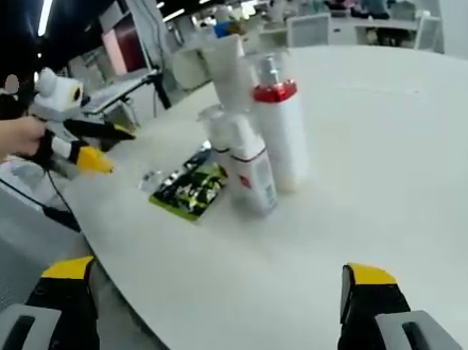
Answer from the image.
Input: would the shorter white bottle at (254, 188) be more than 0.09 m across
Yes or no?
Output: no
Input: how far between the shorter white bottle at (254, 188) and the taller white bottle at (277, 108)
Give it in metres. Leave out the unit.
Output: 0.081
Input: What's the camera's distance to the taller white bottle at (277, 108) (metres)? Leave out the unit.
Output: 0.199
